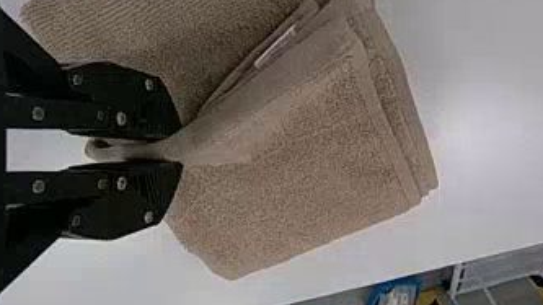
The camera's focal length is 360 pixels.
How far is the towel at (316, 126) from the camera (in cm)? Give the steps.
True size ≈ 17.4 cm
Edges: (168, 222), (403, 71)
Size in the image = √((403 − 168)² + (222 − 71)²) = 279 px
Distance from the camera = focal length × true size / size in the image = 360 × 17.4 / 279 = 22.5 cm
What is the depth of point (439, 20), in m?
0.234
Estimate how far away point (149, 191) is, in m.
0.166
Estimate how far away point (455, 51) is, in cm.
25.0
